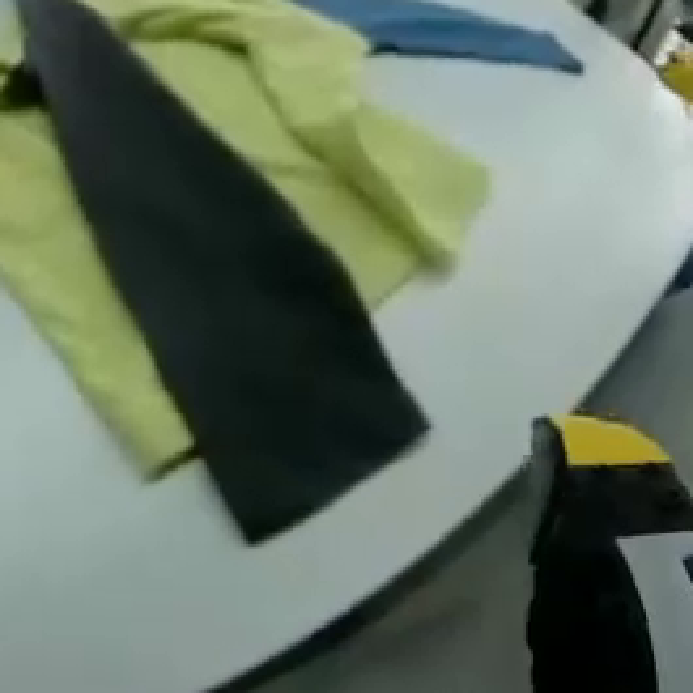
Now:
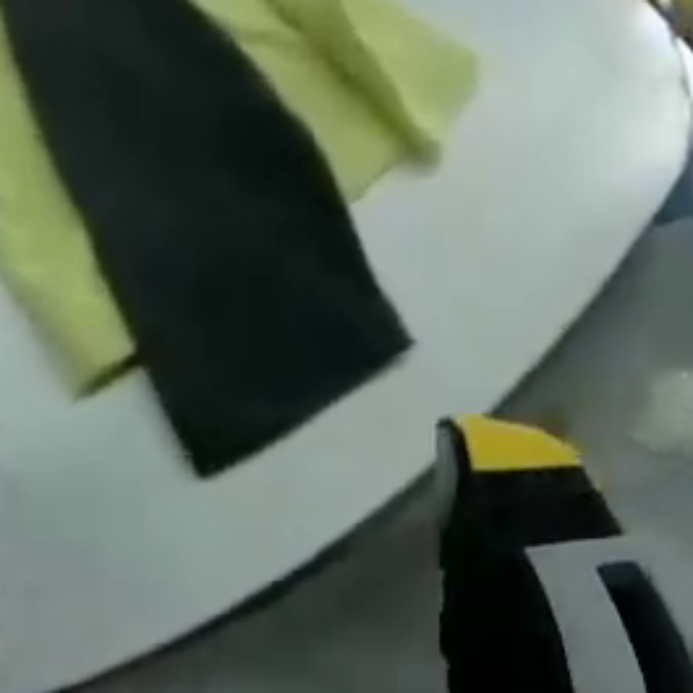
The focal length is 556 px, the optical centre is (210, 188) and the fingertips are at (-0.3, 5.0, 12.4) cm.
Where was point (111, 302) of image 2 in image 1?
[171, 405]
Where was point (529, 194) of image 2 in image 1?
[541, 286]
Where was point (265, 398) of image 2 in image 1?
[303, 480]
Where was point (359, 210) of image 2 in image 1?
[380, 318]
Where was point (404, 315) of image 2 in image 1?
[422, 404]
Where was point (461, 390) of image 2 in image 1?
[477, 465]
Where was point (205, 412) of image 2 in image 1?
[252, 493]
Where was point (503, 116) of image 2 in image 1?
[516, 216]
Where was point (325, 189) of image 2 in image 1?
[349, 304]
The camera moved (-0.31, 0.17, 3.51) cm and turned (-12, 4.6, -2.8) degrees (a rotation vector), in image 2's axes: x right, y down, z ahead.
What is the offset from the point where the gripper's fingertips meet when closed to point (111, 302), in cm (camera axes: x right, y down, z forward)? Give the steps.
Same point in image 1: (171, 405)
Lens distortion: too large to triangulate
Estimated depth: about 16.2 cm
Right of the camera = (x - centre x) * depth / focal length = (111 - 210) * 16.2 / 556 = -2.9 cm
Down from the camera = (y - centre y) * depth / focal length = (302 - 188) * 16.2 / 556 = 3.3 cm
From the fingertips = (right, down, depth) - fingertips = (-2.9, 3.3, 16.2) - (-0.3, 5.0, 12.4) = (-2.6, -1.7, 3.8) cm
Would the fingertips close on that exact spot? no
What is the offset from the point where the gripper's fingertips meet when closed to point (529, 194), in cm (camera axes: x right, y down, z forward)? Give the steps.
Same point in image 1: (541, 286)
Lens distortion: too large to triangulate
Estimated depth: about 24.5 cm
Right of the camera: about 15.9 cm
Down from the camera: about 0.3 cm
From the fingertips = (right, down, depth) - fingertips = (15.9, 0.3, 24.5) - (-0.3, 5.0, 12.4) = (16.2, -4.7, 12.1) cm
Would the fingertips close on that exact spot? no
